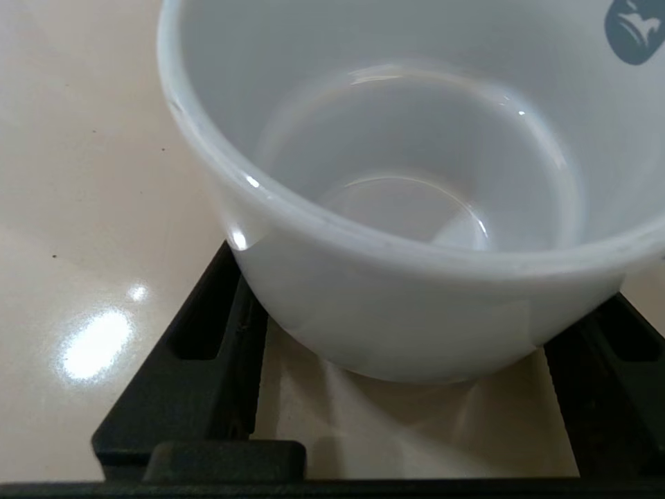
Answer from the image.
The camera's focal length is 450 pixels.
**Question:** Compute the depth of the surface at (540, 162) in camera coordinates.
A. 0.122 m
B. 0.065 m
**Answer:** A

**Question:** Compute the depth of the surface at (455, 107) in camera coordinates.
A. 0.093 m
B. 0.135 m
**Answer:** B

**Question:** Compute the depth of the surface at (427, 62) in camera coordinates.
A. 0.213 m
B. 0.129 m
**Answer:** B

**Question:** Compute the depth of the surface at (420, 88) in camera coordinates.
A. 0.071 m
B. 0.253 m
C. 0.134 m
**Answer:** C

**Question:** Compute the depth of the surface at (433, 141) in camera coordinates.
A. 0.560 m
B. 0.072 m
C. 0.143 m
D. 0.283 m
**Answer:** C

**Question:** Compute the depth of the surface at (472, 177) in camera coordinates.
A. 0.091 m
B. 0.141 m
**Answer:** B

